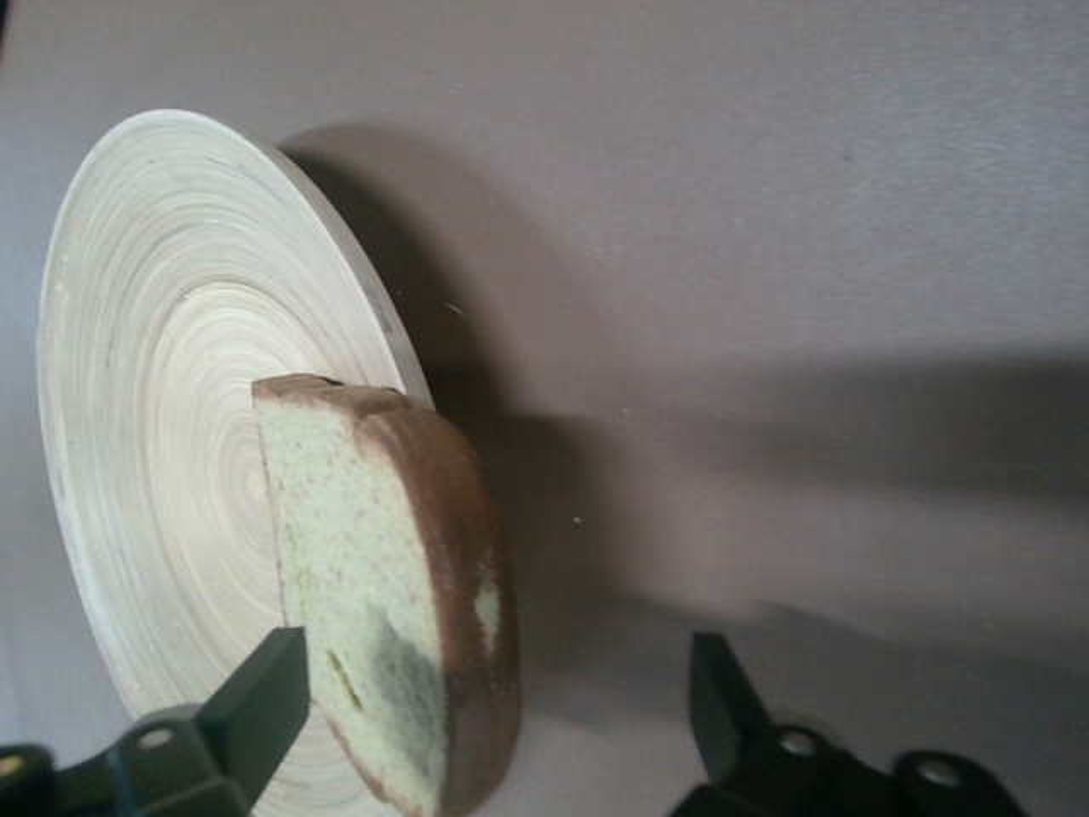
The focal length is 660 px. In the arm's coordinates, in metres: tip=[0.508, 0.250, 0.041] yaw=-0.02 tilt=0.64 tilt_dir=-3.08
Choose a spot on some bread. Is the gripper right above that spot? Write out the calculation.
Bread: at (383, 577)
Spot straight below the gripper: (505, 650)
Gap right in the picture ~ -0.017 m
Gap up in the picture ~ 0.024 m
Picture right, in the arm's axes = (cos(yaw), sin(yaw)) = (cos(-0.02), sin(-0.02)) = (1.000, -0.020)
Picture up, in the arm's axes = (-sin(yaw), cos(yaw)) = (0.020, 1.000)
Move = gap right * picture right + gap up * picture up = -0.017 * (1.000, -0.020) + 0.024 * (0.020, 1.000) = (-0.017, 0.024) m
Goal = tip + move = (0.508, 0.250) + (-0.017, 0.024) = (0.491, 0.274) m
Length of the move = sqrt((-0.017)**2 + 0.024**2) = 0.029 m
Lined up (within 0.02 m)? 0.029 >= 0.02, so no
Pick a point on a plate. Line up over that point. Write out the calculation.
Plate: at (169, 341)
Spot straight below the gripper: (505, 650)
Gap right in the picture ~ -0.219 m
Gap up in the picture ~ 0.071 m
Picture right, in the arm's axes = (cos(yaw), sin(yaw)) = (cos(-0.02), sin(-0.02)) = (1.000, -0.020)
Picture up, in the arm's axes = (-sin(yaw), cos(yaw)) = (0.020, 1.000)
Move = gap right * picture right + gap up * picture up = -0.219 * (1.000, -0.020) + 0.071 * (0.020, 1.000) = (-0.218, 0.075) m
Goal = tip + move = (0.508, 0.250) + (-0.218, 0.075) = (0.290, 0.325) m
Length of the move = sqrt((-0.218)**2 + 0.075**2) = 0.231 m
Lined up already (within 0.02 m)? 0.231 >= 0.02, so no
